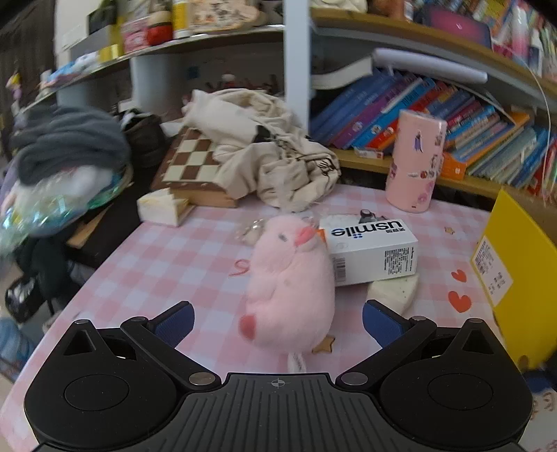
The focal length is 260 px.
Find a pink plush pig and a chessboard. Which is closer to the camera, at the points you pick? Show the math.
Pink plush pig: at (290, 278), depth ≈ 18.1 cm
Chessboard: at (191, 163), depth ≈ 40.2 cm
Comparison: 18.1 < 40.2
Closer: pink plush pig
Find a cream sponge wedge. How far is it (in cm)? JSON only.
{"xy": [393, 290], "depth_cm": 23.3}
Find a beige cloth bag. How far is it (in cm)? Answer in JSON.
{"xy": [274, 153], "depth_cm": 39.2}
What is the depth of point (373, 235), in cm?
24.7
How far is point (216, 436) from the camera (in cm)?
4.1
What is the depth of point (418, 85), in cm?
40.2
